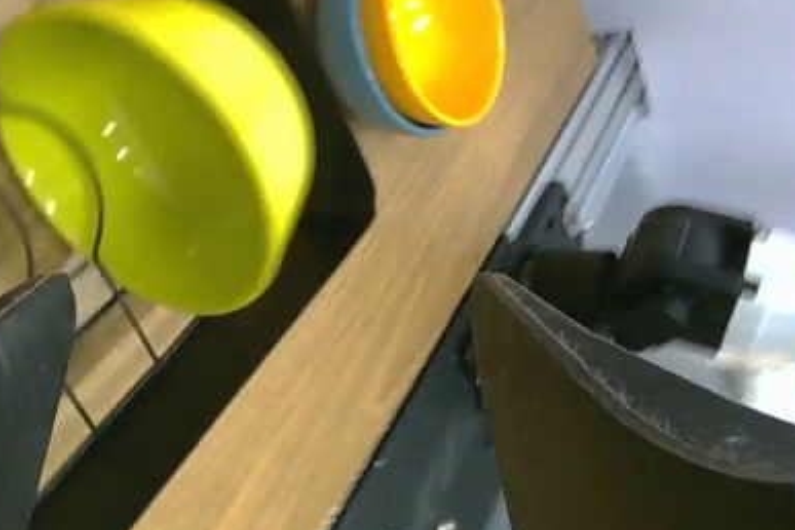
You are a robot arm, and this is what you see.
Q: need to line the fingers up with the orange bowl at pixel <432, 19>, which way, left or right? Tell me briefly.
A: Right, as far as I can tell.
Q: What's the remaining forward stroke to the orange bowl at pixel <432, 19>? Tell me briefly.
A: 28.8 centimeters forward.
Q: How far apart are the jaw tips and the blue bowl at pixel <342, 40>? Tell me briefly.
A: Something like 26.0 centimeters.
